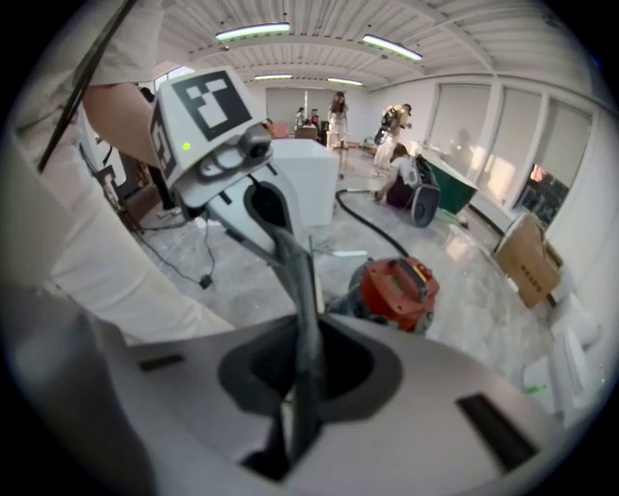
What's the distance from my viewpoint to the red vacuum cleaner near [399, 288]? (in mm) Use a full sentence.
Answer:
Seen from the camera, the red vacuum cleaner near [399, 288] lies at a depth of 355mm.
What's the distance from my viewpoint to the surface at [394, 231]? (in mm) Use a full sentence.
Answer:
Seen from the camera, the surface at [394, 231] lies at a depth of 1277mm.
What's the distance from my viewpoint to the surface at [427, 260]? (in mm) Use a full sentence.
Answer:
Seen from the camera, the surface at [427, 260] lies at a depth of 1014mm.
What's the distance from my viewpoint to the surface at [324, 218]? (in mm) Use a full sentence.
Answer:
Seen from the camera, the surface at [324, 218] lies at a depth of 1276mm.
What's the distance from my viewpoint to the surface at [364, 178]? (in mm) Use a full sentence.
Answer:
Seen from the camera, the surface at [364, 178] lies at a depth of 2371mm.
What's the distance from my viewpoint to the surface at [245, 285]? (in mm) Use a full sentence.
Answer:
Seen from the camera, the surface at [245, 285] lies at a depth of 818mm.
